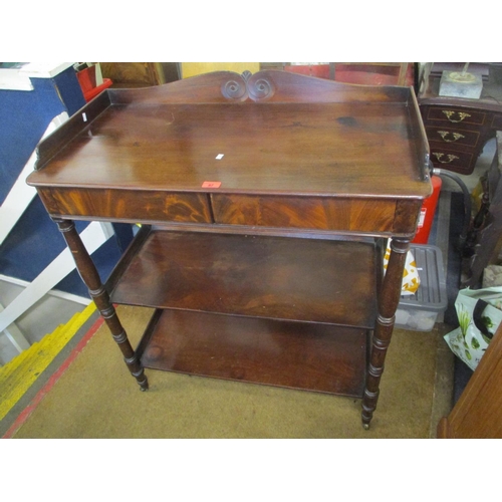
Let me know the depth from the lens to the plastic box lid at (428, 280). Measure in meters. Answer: About 2.157 meters.
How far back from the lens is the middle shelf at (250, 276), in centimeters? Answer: About 184.4 centimeters.
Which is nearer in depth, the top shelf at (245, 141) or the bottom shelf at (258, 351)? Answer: The top shelf.
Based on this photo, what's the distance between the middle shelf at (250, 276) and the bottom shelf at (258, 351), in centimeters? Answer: About 33.5 centimeters.
